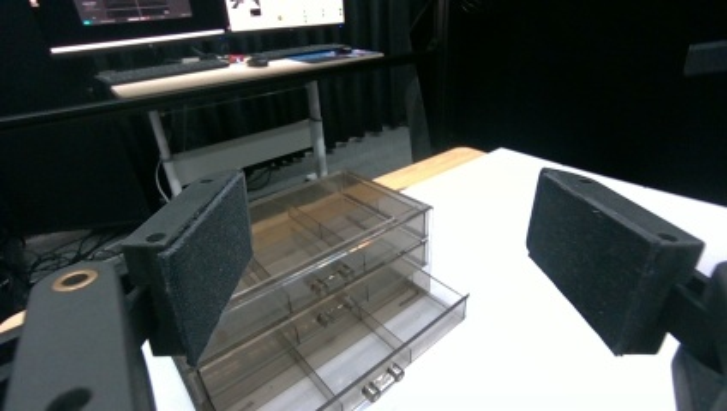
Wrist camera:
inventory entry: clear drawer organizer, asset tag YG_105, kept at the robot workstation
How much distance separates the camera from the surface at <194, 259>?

approx. 7.7 centimetres

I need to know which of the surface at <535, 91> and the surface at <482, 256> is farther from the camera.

the surface at <535, 91>

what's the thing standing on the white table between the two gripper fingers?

a clear smoky plastic drawer organizer

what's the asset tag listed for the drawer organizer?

the asset tag is YG_105.

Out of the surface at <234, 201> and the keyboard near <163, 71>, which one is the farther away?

the keyboard near <163, 71>

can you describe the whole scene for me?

a gripper with two black padded fingers is reaching over a white tabletop where a see-through, smoke-tinted drawer unit sits with its bottom drawer pulled out. behind it there's a desk with monitors and a keyboard. dark curtains and some loose cables fill the background.

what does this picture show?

it shows a robot gripper's view of a tinted plastic drawer box on a white table, with a computer desk in the background.

